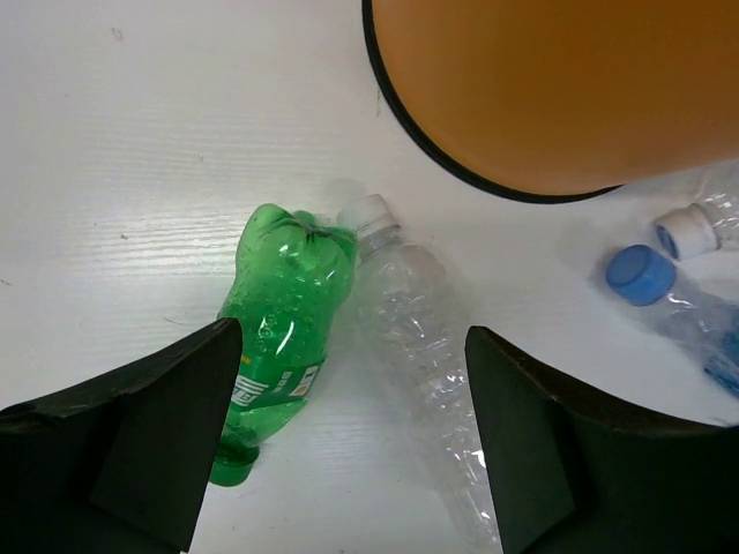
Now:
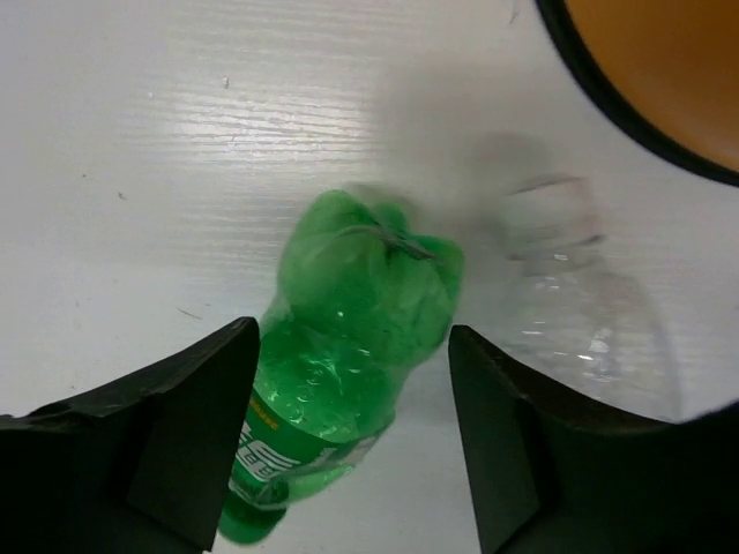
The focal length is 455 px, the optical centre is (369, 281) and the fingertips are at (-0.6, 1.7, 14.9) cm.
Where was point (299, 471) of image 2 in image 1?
[268, 398]
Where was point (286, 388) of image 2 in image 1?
[256, 331]
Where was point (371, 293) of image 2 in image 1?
[301, 261]
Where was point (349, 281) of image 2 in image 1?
[288, 258]
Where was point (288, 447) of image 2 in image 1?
[259, 374]
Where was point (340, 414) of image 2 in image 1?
[292, 346]
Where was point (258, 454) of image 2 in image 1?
[238, 385]
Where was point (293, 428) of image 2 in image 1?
[261, 359]
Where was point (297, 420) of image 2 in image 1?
[263, 354]
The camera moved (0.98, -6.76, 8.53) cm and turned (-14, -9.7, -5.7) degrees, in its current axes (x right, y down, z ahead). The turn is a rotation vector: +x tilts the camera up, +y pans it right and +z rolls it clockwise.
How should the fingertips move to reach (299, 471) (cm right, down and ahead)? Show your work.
Same point in image 1: (268, 398)
Lens distortion: small
Corrected for the turn = (268, 398) rotated by (14, 9.7, 5.7) degrees = (344, 277)
Shift in y = 277 - 471 = -194 px
Pixels from centre = 277 - 281 = -4 px
Depth = (focal length * move down - pixels from centre * move ahead) / shift = (455 * (-6.76) - (-4) * 8.53) / (-194) = (-3075.8 - (-34.12)) / (-194) = -3041.68 / (-194) = 15.7 cm
Right of the camera = (x - centre x) * depth / focal length = (299 - 369) * 15.7 / 455 = -2.4 cm
Down from the camera = (y - centre y) * depth / focal length = (471 - 281) * 15.7 / 455 = 6.6 cm
Offset = (right, down, depth) - fingertips = (-2.4, 6.6, 15.7) - (-0.6, 1.7, 14.9) = (-1.8, 4.9, 0.8) cm
Between the fingers? no
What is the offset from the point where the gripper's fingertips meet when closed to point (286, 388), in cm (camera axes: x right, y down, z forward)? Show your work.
Same point in image 1: (256, 331)
Lens distortion: small
Corrected for the turn = (256, 331) rotated by (14, 9.7, 5.7) degrees = (336, 212)
Shift in y = 212 - 388 = -176 px
Pixels from centre = 212 - 281 = -69 px
Depth = (focal length * move down - pixels from centre * move ahead) / shift = (455 * (-6.76) - (-69) * 8.53) / (-176) = (-3075.8 - (-588.57)) / (-176) = -2487.23 / (-176) = 14.1 cm
Right of the camera = (x - centre x) * depth / focal length = (286 - 369) * 14.1 / 455 = -2.6 cm
Down from the camera = (y - centre y) * depth / focal length = (388 - 281) * 14.1 / 455 = 3.3 cm
Offset = (right, down, depth) - fingertips = (-2.6, 3.3, 14.1) - (-0.6, 1.7, 14.9) = (-2.0, 1.6, -0.8) cm
Between the fingers? yes
